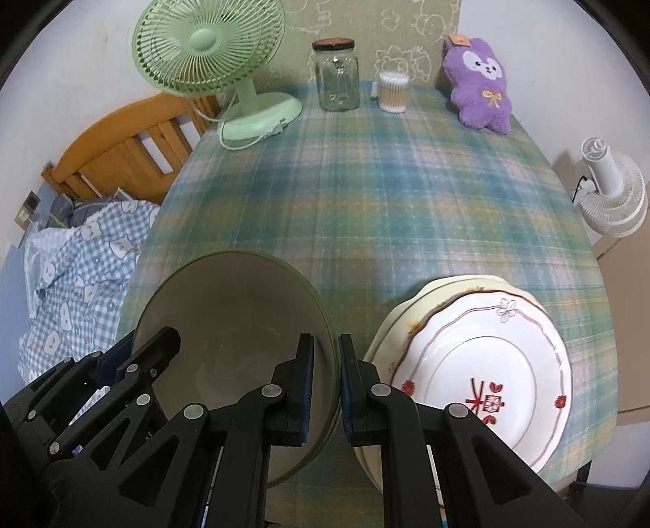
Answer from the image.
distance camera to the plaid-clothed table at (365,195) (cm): 28.9
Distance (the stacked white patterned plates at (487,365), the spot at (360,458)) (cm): 12.6
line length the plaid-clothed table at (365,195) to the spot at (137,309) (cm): 32.4
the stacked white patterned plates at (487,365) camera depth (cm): 16.8
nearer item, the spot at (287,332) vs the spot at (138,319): spot at (287,332)
